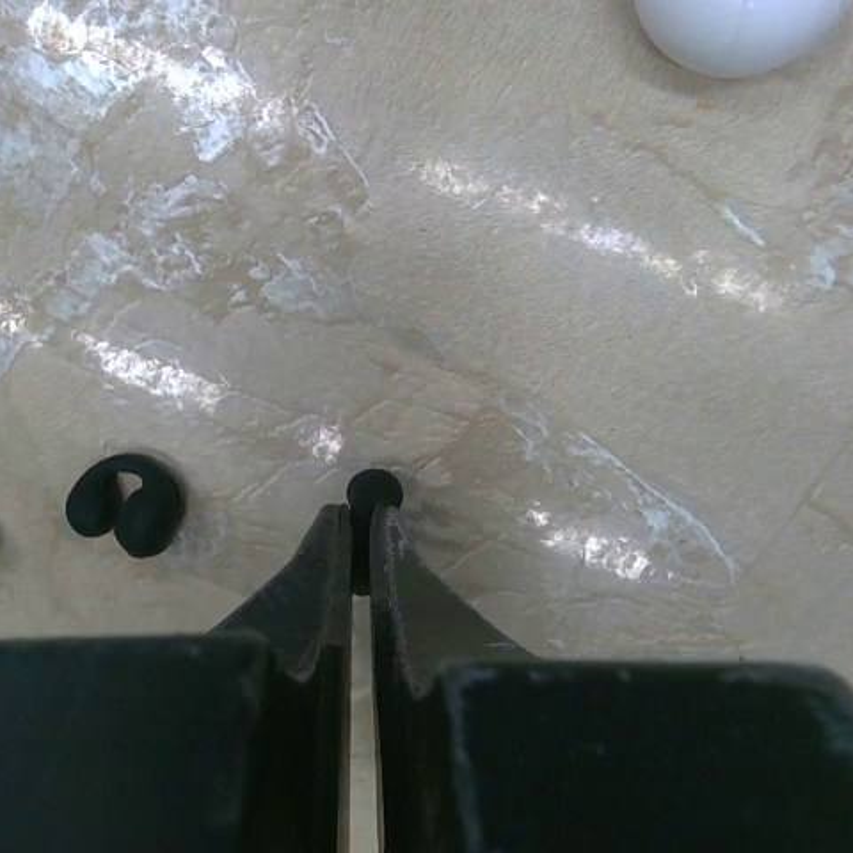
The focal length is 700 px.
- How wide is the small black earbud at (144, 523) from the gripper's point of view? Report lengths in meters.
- roughly 0.019 meters
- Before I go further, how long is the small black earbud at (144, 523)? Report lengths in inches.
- roughly 1.0 inches
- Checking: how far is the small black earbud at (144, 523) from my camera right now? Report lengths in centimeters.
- roughly 15.9 centimeters
